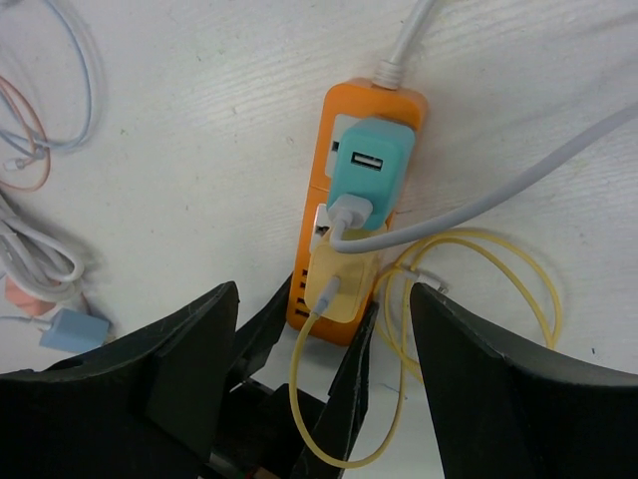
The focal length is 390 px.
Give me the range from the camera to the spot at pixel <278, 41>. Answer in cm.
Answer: 21.9 cm
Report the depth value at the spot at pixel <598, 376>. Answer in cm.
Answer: 6.3 cm
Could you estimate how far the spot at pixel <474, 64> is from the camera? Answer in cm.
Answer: 19.3 cm
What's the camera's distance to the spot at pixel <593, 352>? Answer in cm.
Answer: 23.4 cm
